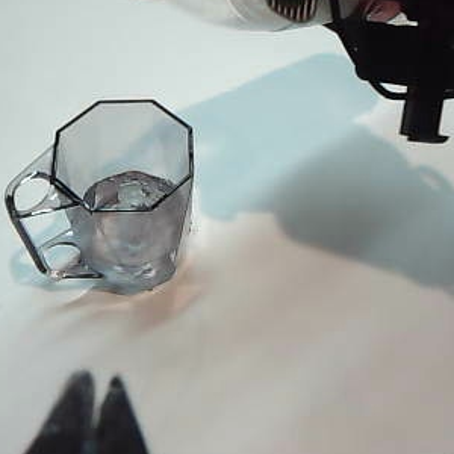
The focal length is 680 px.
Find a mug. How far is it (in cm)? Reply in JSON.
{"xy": [108, 220], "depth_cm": 35.8}
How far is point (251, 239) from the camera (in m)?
0.455
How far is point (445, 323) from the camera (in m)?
0.414
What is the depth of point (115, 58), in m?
0.568
